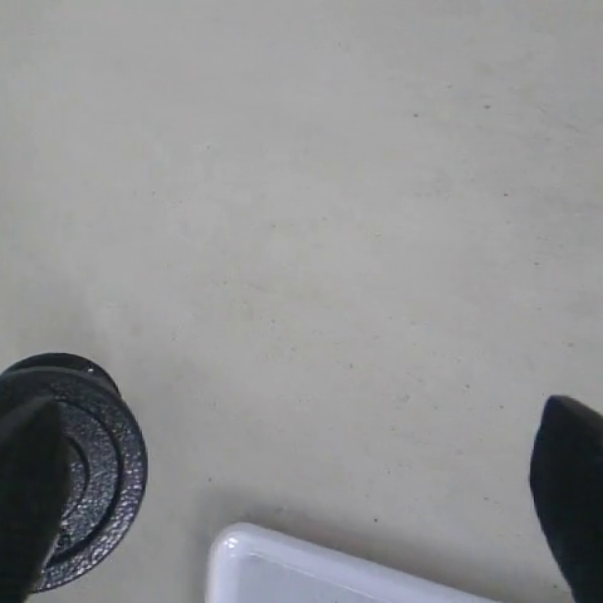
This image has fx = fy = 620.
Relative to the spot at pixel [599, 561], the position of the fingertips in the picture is higher.
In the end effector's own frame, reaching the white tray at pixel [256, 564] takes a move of 0.024 m to the left, 0.221 m down and 0.188 m forward.
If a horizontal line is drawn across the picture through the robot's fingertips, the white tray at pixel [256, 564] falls below it.
